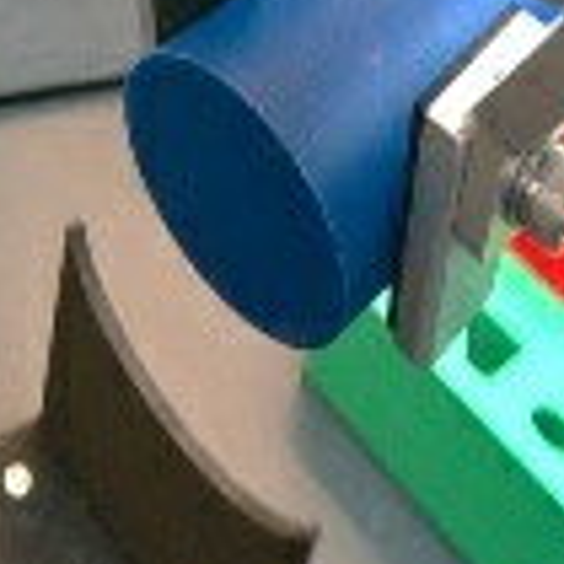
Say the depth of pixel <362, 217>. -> 126 millimetres
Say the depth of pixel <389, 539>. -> 353 millimetres
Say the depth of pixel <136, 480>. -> 286 millimetres
